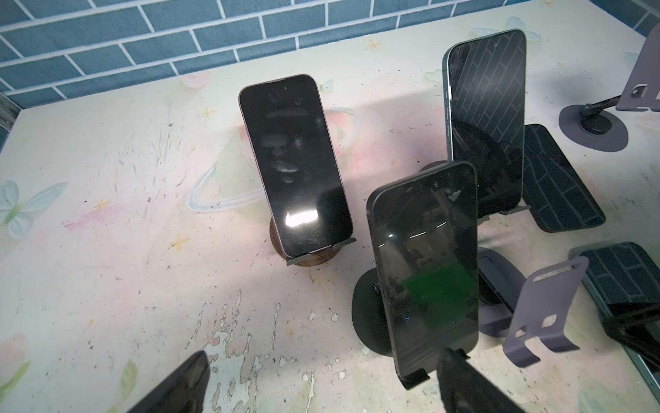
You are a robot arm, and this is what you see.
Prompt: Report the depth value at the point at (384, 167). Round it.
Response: Relative to the camera, the point at (384, 167) sits at a depth of 13 inches.

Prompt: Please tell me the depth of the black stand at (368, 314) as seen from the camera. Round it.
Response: The range from the camera to the black stand at (368, 314) is 9 inches.

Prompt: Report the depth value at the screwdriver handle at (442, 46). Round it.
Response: The camera can't see the screwdriver handle from here.

